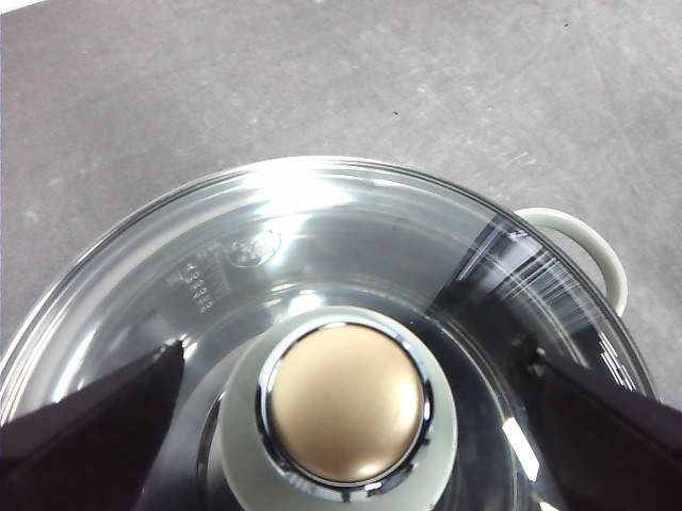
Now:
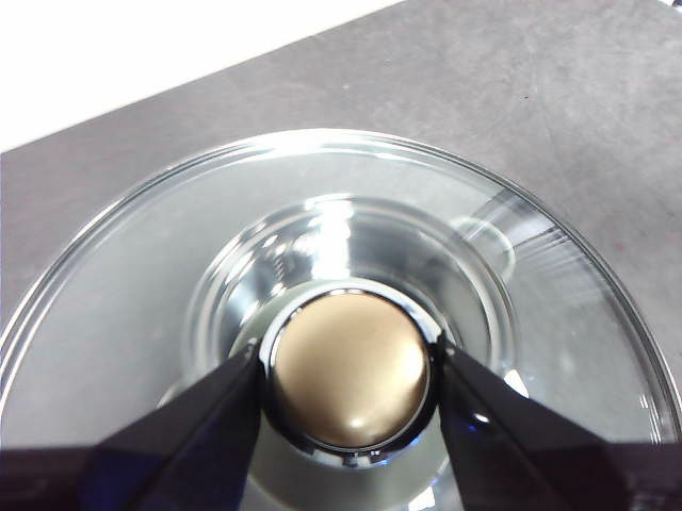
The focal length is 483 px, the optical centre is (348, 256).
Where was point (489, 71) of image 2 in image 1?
out of view
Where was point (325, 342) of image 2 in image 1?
moved
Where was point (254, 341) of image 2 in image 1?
moved
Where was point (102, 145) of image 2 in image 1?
out of view
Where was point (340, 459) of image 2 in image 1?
moved
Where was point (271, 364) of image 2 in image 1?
moved
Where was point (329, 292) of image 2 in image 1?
moved
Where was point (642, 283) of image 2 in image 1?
out of view
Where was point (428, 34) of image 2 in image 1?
out of view
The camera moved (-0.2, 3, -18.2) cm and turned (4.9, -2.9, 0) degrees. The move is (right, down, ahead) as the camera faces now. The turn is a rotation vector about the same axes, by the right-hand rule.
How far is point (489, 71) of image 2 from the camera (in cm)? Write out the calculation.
In image 1: out of view, so can't triangulate
Depth by eye ~ 71.6 cm
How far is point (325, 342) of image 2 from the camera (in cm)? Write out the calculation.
In image 1: it moved, so can't triangulate
Depth by eye ~ 11.1 cm
